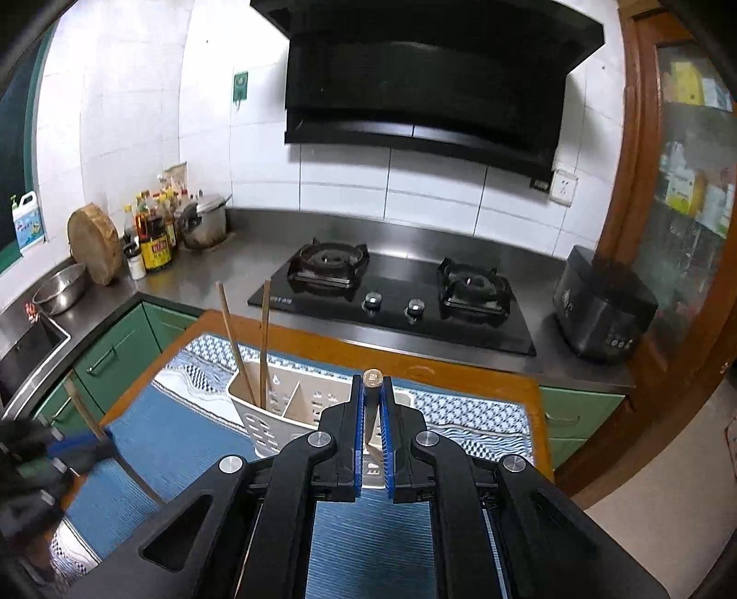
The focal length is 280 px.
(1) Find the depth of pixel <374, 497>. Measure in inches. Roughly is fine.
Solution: It's about 12 in away.
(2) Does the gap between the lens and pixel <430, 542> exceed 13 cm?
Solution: yes
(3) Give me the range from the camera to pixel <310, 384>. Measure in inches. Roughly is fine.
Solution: 12 in from the camera.
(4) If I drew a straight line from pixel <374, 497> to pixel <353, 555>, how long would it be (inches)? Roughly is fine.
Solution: I get 3 in.
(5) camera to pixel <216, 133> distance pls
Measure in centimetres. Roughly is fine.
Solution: Around 88 cm.
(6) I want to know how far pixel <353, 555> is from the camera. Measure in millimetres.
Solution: It's roughly 243 mm from the lens.
